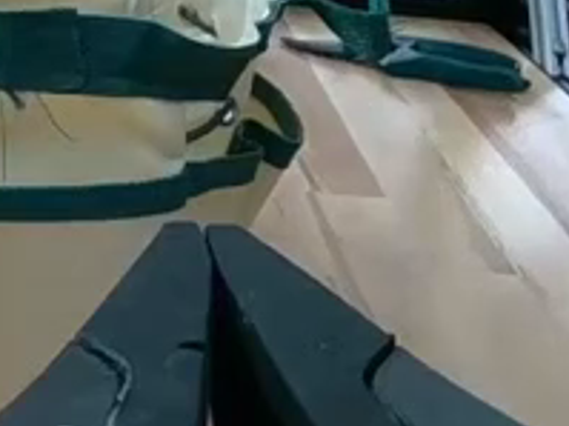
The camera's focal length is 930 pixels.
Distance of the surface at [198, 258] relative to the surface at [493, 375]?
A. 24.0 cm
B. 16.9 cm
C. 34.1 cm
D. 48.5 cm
C.
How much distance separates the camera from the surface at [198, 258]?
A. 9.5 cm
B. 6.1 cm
A.
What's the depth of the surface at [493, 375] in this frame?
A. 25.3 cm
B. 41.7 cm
B.
